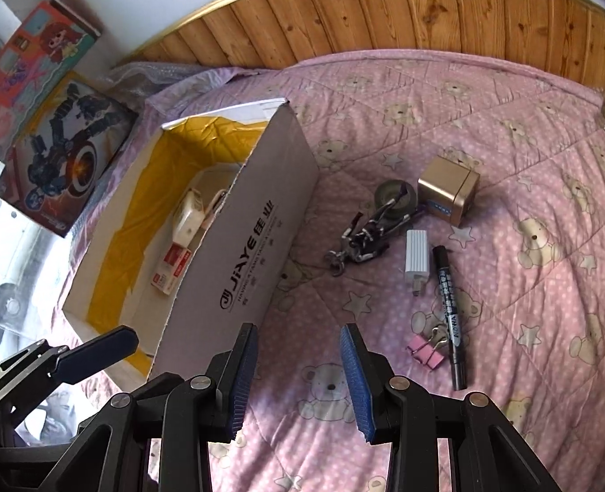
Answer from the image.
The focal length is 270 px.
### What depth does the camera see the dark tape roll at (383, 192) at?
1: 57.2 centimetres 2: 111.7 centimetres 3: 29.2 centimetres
3

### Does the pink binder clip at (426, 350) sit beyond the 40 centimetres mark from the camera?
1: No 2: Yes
1

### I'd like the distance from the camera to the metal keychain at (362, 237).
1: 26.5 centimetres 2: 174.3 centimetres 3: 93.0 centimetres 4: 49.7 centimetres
1

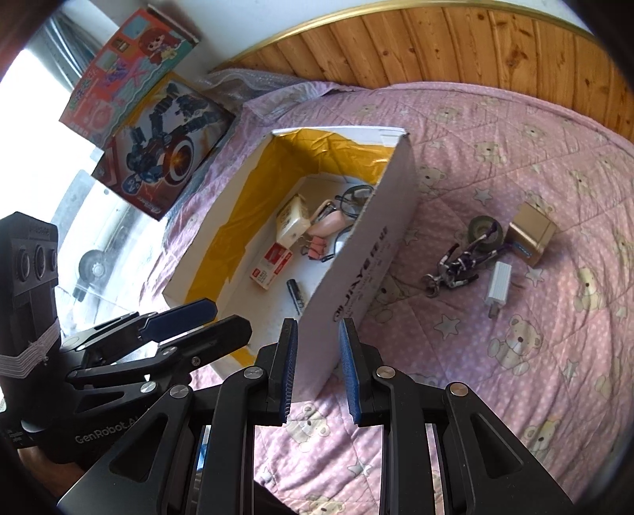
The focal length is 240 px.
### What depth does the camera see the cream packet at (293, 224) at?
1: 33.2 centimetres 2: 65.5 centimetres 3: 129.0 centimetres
1

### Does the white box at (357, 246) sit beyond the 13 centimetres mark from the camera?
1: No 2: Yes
2

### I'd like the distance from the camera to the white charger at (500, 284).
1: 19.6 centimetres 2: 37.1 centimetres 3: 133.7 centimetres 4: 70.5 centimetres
1

